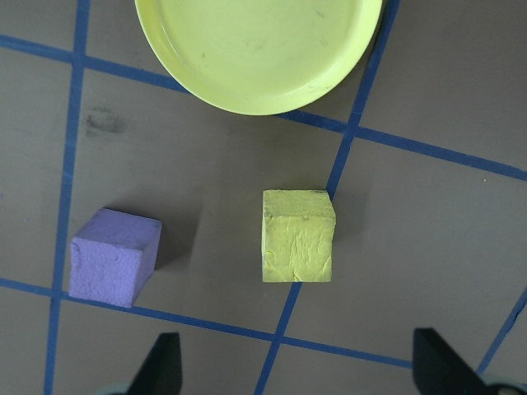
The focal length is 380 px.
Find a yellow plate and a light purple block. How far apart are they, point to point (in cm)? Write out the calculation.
Yellow plate: pixel (251, 57), depth ≈ 31.0 cm
Light purple block: pixel (114, 248), depth ≈ 30.5 cm
Gap across the image ≈ 19.0 cm
Depth gap = 31.0 - 30.5 = 0.5 cm
Total distance = √(gap across the image² + depth gap²) = √(19.0² + 0.5²) = 19.0 cm
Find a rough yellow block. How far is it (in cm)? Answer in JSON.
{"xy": [299, 217], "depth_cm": 30.0}
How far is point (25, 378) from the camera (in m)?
0.435
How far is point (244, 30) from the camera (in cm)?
30.4
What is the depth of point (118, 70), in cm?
31.5
